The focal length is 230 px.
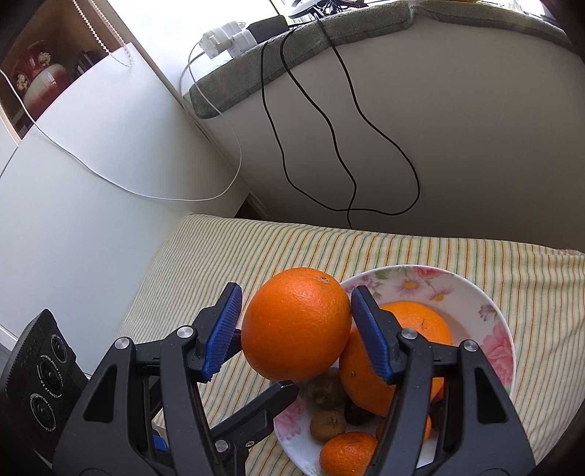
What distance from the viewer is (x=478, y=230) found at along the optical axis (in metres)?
0.326

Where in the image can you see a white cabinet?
[91, 183]

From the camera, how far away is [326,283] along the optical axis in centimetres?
11.1

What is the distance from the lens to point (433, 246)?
175 millimetres

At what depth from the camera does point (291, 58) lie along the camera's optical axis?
224 mm

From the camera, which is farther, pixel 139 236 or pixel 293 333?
pixel 139 236

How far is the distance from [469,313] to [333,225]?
1.371ft

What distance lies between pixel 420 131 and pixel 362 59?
0.122 metres

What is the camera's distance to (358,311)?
3.88 inches

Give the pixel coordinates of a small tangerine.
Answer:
[347,454]

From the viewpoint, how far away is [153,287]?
34.0 centimetres

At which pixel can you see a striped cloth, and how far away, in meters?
[293, 242], 0.254 meters

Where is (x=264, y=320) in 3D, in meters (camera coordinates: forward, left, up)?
(0.101, 0.014, -0.042)

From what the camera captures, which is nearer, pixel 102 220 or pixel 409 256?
pixel 409 256

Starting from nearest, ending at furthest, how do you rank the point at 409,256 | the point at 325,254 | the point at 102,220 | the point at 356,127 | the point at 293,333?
1. the point at 293,333
2. the point at 409,256
3. the point at 325,254
4. the point at 356,127
5. the point at 102,220

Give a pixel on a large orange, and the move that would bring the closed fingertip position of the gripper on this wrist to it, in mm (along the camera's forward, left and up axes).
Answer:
[296, 326], offset (-33, 0, -7)

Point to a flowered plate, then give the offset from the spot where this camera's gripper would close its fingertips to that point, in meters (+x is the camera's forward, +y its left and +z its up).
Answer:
(402, 273), offset (0.020, -0.078, 0.006)

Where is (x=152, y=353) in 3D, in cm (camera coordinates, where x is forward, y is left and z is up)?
(6.3, 5.3, -4.6)

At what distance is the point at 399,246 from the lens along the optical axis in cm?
19.2

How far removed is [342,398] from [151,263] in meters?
0.426

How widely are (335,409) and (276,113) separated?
0.360m

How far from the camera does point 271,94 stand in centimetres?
28.4
